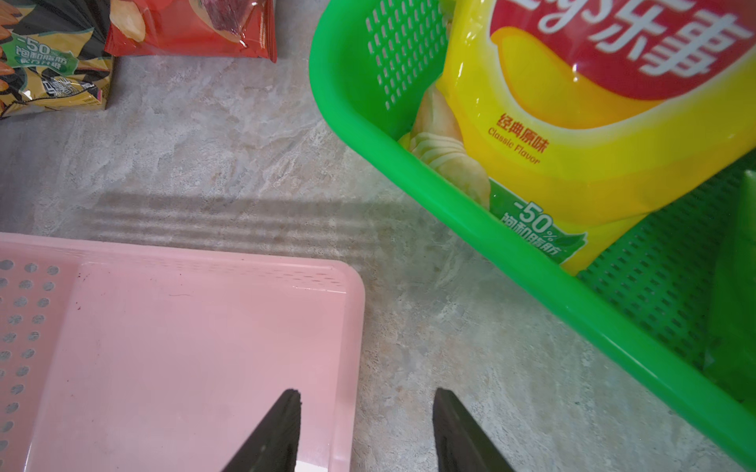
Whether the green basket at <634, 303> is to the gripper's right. yep
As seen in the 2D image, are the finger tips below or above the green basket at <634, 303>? The finger tips appear below the green basket at <634, 303> in the 2D image.
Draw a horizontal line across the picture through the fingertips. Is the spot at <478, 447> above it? Nope.
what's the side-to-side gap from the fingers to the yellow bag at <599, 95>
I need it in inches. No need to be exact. Close to 4 inches to the right.
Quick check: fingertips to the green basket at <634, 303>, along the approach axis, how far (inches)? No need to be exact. The green basket at <634, 303> is 4 inches ahead.
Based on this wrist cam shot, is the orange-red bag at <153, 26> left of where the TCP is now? yep
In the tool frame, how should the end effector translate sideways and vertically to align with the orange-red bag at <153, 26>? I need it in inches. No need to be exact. Shift 9 inches to the left and 6 inches up.
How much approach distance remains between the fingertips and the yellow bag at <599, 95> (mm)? Around 59 millimeters to go.
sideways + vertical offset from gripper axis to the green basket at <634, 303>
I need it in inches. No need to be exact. To line the gripper up with the green basket at <634, 303> in its own frame, it should move 7 inches to the right and 1 inch down.
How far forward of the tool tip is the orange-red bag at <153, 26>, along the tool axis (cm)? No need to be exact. Looks like 28 centimeters.
